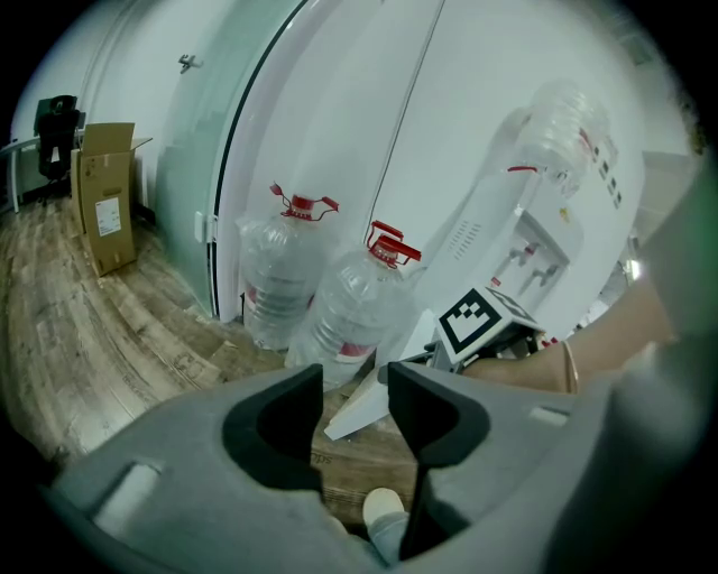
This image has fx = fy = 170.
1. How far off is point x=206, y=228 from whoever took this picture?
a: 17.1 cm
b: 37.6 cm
b
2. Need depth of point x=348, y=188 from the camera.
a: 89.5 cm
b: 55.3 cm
b
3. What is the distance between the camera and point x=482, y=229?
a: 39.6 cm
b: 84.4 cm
a
